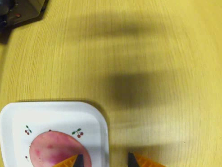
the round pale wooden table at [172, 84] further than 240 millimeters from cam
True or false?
False.
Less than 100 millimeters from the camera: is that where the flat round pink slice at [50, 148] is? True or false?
False.
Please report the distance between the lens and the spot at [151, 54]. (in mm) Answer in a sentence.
In camera coordinates, the spot at [151, 54] has a depth of 175 millimeters.
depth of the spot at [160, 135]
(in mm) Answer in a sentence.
From the viewpoint of this photo, the spot at [160, 135] is 158 millimeters away.
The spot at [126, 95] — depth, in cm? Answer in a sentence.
The estimated depth of the spot at [126, 95] from the camera is 17.1 centimeters.
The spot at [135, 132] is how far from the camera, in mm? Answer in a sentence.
The spot at [135, 132] is at a depth of 162 millimeters.
